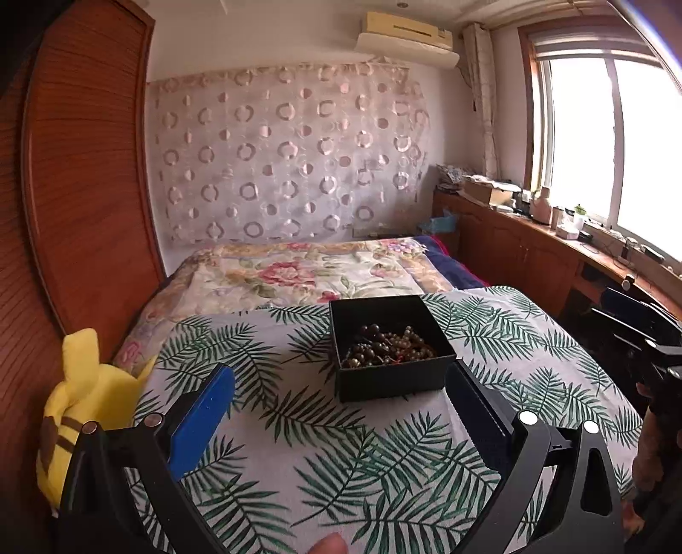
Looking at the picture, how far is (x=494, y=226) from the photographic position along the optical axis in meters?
1.515

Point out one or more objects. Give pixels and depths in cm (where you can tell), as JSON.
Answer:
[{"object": "yellow plush toy", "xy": [81, 405]}, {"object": "palm-leaf cloth", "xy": [341, 469], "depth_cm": 20.2}, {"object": "floral bedspread", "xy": [307, 273], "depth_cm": 119.6}, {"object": "wooden counter", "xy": [554, 252], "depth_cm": 105.2}, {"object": "black open box", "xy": [390, 347], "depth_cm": 32.3}]

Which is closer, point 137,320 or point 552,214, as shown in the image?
point 137,320

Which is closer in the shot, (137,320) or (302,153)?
(137,320)

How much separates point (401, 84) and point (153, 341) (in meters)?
2.377

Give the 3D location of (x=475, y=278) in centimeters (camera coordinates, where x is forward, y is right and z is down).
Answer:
(113.2, 64.2, -5.4)

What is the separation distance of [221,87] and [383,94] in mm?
1288

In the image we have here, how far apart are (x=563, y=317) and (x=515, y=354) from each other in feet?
4.088

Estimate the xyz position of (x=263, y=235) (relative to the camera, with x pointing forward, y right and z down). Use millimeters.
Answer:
(2089, -640, -457)

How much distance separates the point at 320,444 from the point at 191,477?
0.454 ft

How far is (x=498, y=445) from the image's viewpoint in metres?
0.061

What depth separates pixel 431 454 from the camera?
0.209 m

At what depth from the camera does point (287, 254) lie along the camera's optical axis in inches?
54.28

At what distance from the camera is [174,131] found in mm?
1480

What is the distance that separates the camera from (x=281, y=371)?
313 mm

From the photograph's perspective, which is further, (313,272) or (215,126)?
(215,126)

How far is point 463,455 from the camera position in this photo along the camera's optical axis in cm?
20.2

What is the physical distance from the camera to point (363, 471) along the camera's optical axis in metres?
0.199
